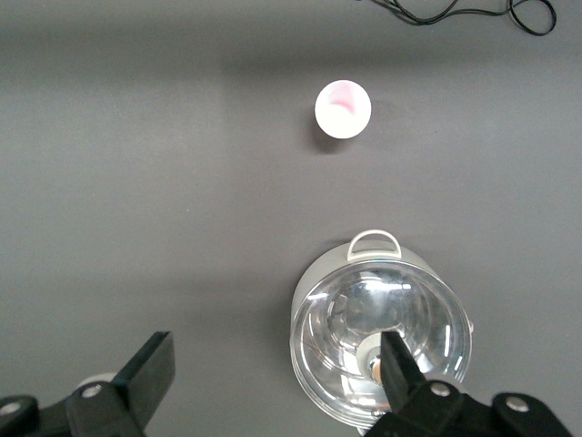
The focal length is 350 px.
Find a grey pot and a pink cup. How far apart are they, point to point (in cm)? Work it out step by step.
Grey pot: at (352, 314), depth ≈ 58.0 cm
Pink cup: at (343, 109), depth ≈ 55.4 cm
Difference across the image ≈ 33.0 cm
Depth difference = 58.0 - 55.4 = 2.6 cm
Straight-line distance = sqrt(difference across the image^2 + depth difference^2) = sqrt(33.0^2 + 2.6^2) = 33.1 cm
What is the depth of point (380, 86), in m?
0.55
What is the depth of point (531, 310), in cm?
58.7
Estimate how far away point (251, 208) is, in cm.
58.5
